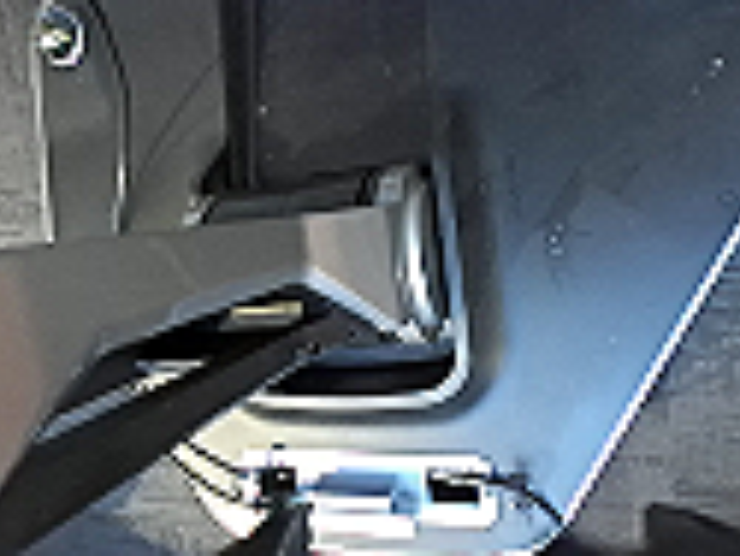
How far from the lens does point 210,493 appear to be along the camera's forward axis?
0.485 metres

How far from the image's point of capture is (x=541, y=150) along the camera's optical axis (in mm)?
374

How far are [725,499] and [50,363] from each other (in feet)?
2.529

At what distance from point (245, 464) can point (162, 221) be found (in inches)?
9.44

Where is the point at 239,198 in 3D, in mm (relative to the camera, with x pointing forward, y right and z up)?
(387, -95, 59)

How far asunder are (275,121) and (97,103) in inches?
7.40

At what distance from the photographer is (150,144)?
1.652 feet

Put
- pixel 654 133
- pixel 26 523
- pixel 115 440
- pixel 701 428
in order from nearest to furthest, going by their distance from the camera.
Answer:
pixel 26 523 → pixel 115 440 → pixel 654 133 → pixel 701 428

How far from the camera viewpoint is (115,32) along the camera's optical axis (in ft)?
1.685

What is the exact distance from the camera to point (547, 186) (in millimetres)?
373

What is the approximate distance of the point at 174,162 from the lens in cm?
49.4

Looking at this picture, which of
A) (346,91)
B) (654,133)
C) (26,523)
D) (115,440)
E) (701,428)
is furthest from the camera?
(701,428)

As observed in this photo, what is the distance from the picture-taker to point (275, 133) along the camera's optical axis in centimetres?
48.3

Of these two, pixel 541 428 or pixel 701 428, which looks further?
pixel 701 428

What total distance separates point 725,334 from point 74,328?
68.4 centimetres

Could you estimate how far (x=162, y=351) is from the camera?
0.905 ft

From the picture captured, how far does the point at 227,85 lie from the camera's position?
47.5cm

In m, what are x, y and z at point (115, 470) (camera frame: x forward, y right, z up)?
(0.154, -0.074, -0.056)

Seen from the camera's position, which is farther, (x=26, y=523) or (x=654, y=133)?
(x=654, y=133)

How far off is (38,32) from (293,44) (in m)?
0.263

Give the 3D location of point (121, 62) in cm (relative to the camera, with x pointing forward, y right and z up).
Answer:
(51.2, -24.0, 20.9)

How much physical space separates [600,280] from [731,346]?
0.363 metres

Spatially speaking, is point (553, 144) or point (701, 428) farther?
point (701, 428)
